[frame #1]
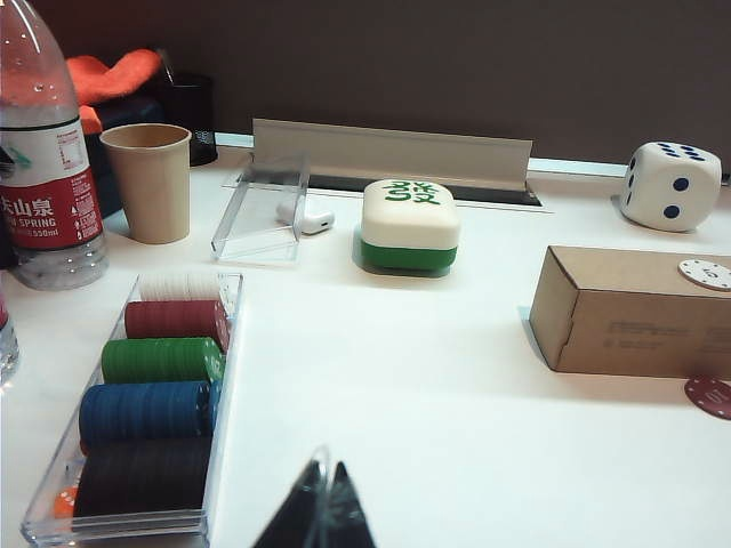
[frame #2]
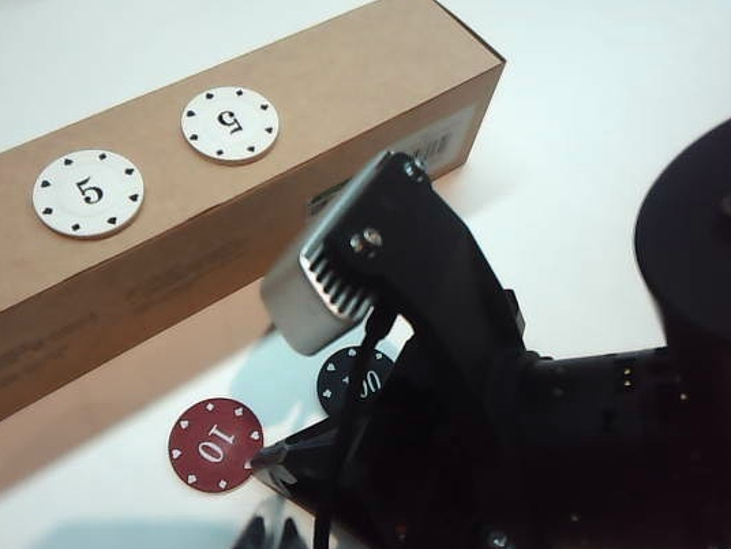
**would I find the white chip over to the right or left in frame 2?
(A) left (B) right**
(A)

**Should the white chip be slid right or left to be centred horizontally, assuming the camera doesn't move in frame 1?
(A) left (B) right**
(A)

